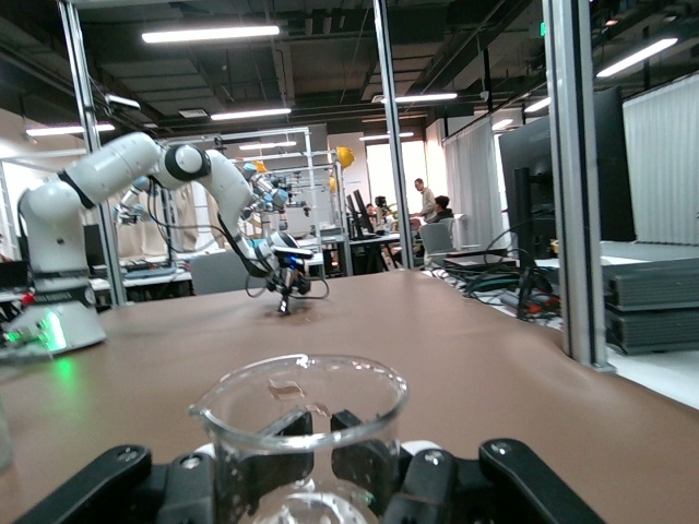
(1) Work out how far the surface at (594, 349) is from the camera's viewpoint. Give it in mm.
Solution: about 573 millimetres
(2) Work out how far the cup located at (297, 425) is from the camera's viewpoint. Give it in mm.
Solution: about 132 millimetres
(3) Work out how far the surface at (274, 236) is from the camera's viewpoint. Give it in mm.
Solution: about 1236 millimetres
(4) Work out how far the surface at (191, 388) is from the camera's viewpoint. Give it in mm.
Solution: about 677 millimetres
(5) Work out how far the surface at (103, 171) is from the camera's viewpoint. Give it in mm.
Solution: about 1023 millimetres
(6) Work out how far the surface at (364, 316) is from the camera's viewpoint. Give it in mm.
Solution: about 1039 millimetres
